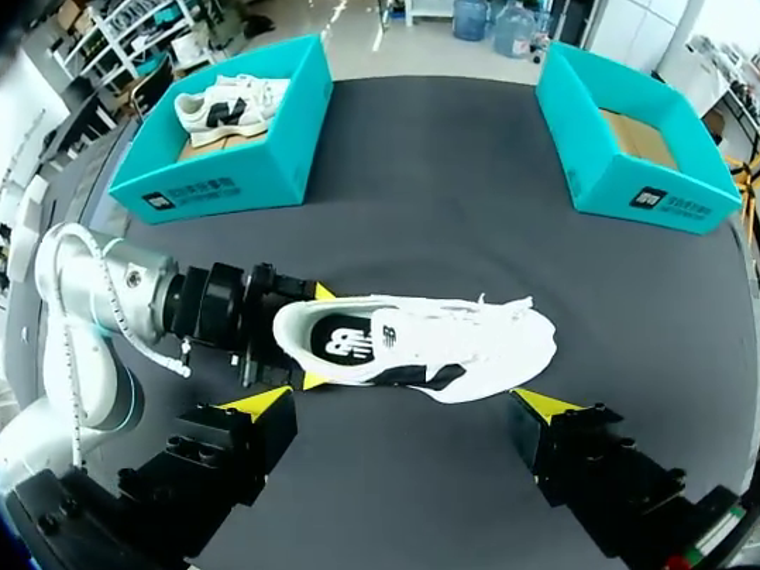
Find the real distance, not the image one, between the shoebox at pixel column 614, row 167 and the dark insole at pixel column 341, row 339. 39.0 cm
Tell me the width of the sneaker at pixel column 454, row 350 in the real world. 8.7 cm
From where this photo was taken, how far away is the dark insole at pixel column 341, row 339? 31.1 cm
